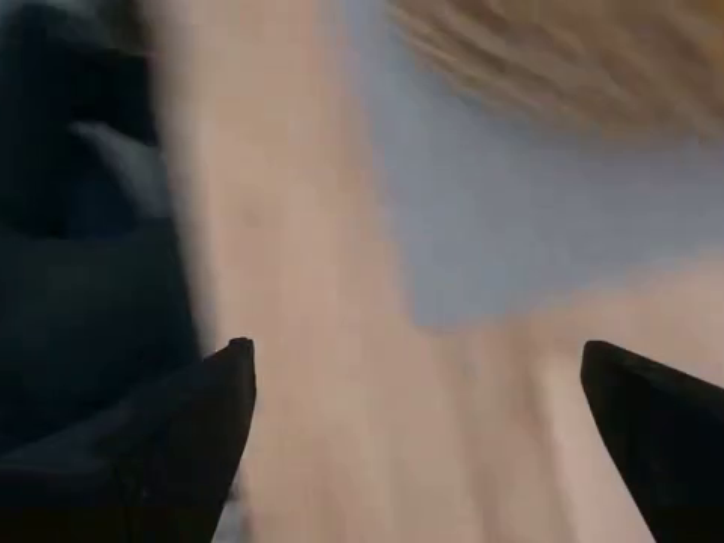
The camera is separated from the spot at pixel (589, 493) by 230 mm.
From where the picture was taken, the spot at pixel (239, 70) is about 315 mm away.
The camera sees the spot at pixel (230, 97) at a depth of 317 mm.
